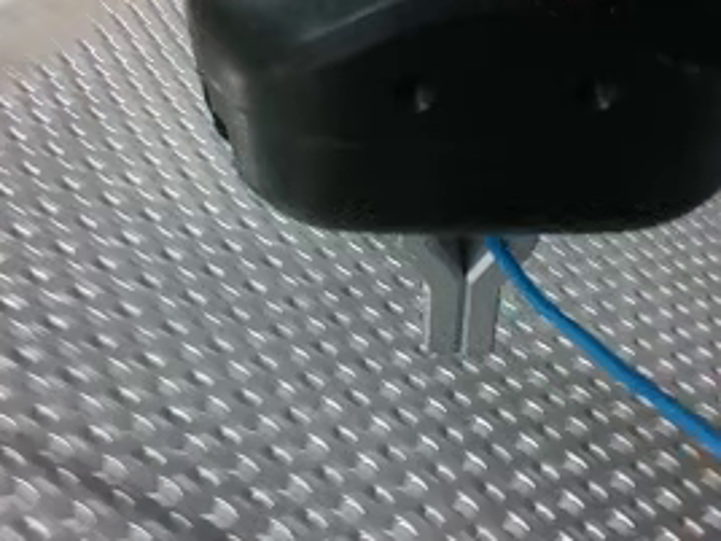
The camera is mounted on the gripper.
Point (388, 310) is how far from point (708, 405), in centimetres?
Around 15.6cm

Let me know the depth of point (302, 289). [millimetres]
Around 375mm

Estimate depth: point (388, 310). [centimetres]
Around 38.2cm

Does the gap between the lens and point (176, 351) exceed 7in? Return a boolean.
True

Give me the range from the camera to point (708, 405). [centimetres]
Around 37.6cm

